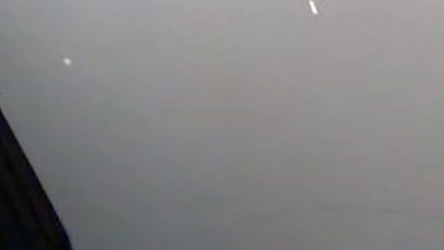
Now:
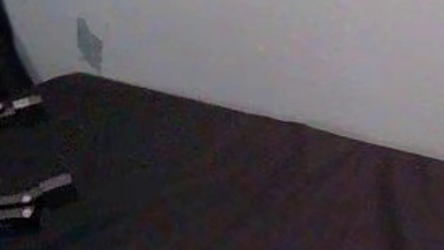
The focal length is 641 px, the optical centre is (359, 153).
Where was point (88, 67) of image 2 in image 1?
out of view
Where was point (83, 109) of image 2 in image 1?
out of view
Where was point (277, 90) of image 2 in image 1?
out of view
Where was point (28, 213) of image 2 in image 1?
out of view
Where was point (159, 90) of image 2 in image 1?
out of view
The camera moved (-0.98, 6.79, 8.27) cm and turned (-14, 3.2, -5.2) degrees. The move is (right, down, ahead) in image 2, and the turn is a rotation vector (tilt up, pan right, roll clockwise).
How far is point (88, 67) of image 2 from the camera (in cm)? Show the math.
Match in image 1: out of view, so can't triangulate
Estimated depth: about 84.8 cm
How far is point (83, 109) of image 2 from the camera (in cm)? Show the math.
Match in image 1: out of view, so can't triangulate
Estimated depth: about 75.2 cm
